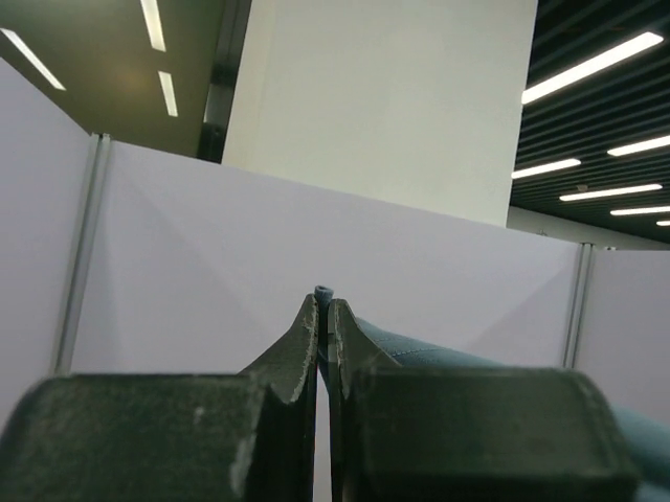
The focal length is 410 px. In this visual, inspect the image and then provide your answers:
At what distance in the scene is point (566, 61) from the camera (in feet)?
7.533

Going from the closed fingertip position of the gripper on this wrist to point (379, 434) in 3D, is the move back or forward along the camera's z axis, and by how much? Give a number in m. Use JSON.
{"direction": "back", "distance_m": 0.116}

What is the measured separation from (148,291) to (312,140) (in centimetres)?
51.7

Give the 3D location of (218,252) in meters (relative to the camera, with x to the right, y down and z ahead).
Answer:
(-0.247, -0.002, 0.863)

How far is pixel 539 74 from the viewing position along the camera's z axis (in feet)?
8.065

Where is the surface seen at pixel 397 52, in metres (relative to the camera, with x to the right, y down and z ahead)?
(0.159, -0.522, 1.062)

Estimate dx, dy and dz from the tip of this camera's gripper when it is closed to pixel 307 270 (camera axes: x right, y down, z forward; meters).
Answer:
(-0.060, 0.019, 0.764)

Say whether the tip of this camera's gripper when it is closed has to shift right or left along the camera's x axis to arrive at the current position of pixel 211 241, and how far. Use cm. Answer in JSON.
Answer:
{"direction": "left", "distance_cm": 25.6}

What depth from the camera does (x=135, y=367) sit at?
0.828 m

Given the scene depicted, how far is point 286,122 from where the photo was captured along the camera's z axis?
0.997 m

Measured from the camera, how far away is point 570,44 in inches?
83.98

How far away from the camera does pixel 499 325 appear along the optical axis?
1.048m

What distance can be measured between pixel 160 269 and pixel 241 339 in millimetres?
222

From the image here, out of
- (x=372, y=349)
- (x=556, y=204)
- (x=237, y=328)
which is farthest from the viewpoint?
(x=556, y=204)

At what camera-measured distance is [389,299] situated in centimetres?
96.6

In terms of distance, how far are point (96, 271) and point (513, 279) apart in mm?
960

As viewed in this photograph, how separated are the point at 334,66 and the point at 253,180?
15.15 inches

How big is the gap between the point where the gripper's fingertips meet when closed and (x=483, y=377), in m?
0.117

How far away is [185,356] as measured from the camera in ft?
2.805

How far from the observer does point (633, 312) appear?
0.997 meters

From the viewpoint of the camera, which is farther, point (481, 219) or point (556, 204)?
point (556, 204)

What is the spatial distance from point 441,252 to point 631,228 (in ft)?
15.032

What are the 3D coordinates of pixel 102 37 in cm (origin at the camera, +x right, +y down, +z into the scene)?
(-128.9, -119.3, 223.9)

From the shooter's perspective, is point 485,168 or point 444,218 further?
point 485,168

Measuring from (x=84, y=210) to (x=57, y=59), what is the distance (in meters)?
1.989

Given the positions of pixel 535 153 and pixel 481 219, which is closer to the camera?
pixel 481 219

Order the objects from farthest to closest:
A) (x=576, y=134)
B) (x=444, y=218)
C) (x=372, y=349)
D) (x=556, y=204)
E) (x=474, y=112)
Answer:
(x=556, y=204)
(x=576, y=134)
(x=474, y=112)
(x=444, y=218)
(x=372, y=349)
